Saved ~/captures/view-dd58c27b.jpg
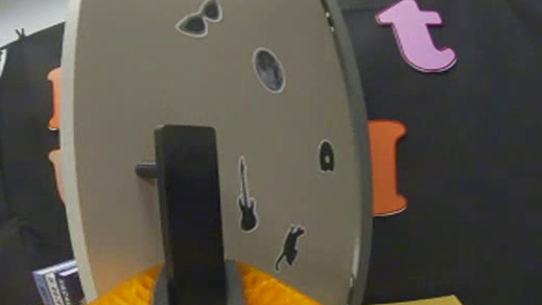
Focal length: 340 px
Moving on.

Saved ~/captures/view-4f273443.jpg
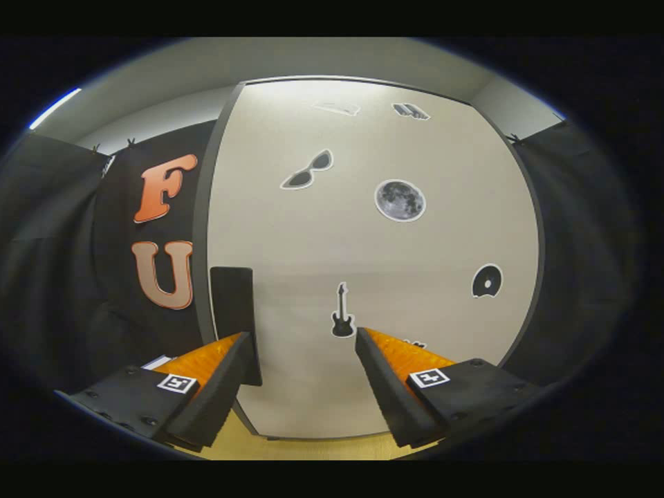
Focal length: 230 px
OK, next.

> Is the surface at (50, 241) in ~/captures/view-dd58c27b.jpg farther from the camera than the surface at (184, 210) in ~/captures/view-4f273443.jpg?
yes
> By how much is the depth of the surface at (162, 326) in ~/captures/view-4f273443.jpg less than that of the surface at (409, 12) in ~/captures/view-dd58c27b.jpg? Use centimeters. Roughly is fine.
16 cm
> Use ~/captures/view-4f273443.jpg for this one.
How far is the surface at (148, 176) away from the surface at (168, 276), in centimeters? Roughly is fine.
about 53 cm
